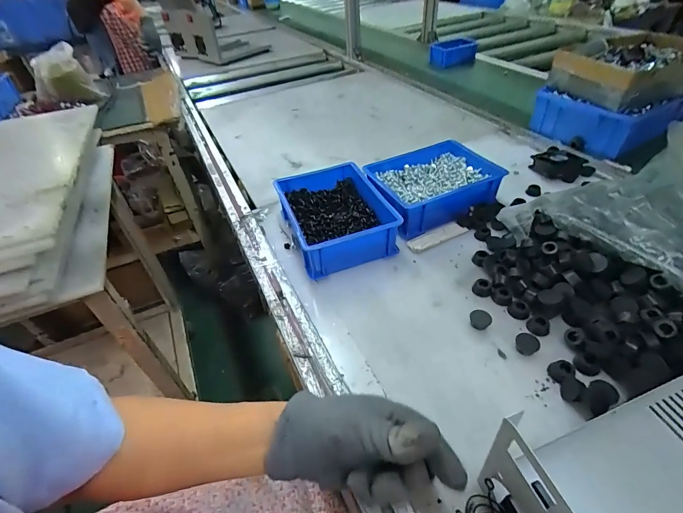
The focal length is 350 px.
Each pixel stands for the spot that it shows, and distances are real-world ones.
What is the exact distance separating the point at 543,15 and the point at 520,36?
147mm

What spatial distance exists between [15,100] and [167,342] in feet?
3.044

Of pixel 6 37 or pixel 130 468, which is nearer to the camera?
pixel 130 468

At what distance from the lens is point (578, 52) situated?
71.3cm

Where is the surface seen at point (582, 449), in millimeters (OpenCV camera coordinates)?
(200, 160, 291)

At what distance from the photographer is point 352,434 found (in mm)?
262

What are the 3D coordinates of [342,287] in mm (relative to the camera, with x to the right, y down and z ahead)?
(1, 44, 492)

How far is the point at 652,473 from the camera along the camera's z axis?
0.276m

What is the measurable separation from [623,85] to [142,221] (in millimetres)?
1344

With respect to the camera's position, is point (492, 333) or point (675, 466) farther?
point (492, 333)

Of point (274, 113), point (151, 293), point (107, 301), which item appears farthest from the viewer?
point (151, 293)

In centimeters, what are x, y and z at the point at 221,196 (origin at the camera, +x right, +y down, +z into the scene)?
(-23.6, -11.8, 69.1)

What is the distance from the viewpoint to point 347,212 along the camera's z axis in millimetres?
576

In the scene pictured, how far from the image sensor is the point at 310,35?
1644 millimetres

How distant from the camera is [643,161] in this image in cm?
63.8

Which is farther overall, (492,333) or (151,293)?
(151,293)

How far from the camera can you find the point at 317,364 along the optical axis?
0.402 meters

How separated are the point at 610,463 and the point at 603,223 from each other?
11.39 inches

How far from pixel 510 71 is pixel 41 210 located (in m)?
1.253

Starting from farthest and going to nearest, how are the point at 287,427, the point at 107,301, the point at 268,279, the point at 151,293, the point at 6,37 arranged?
the point at 6,37 → the point at 151,293 → the point at 107,301 → the point at 268,279 → the point at 287,427

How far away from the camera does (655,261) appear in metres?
0.386

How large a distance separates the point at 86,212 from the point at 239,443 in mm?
635

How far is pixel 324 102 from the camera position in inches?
39.67
